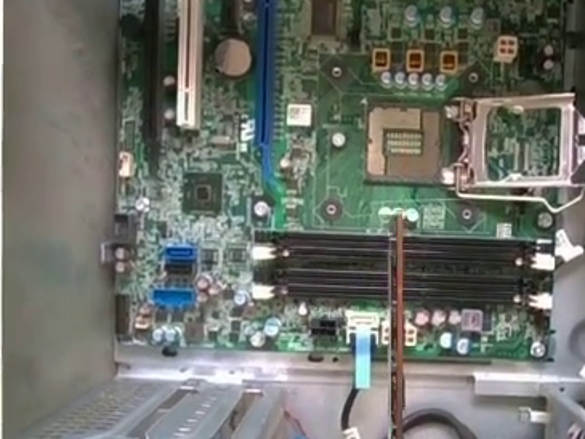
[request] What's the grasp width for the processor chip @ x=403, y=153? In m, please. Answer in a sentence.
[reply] The span of the processor chip @ x=403, y=153 from edge to edge is 0.039 m.
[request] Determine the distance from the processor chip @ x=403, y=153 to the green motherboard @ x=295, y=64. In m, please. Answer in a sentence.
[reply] Between the processor chip @ x=403, y=153 and the green motherboard @ x=295, y=64, the distance is 0.076 m.
